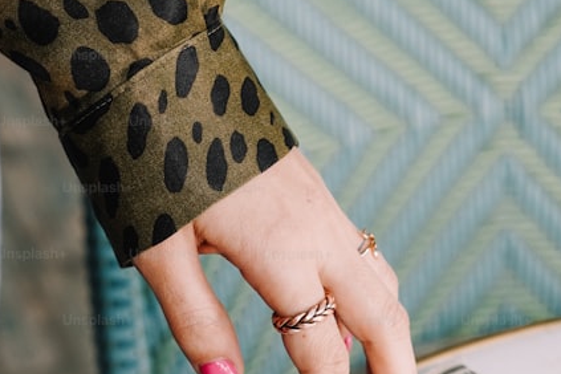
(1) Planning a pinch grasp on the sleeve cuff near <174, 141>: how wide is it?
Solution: 9.6cm
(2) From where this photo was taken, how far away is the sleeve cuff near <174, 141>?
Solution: 70.0cm
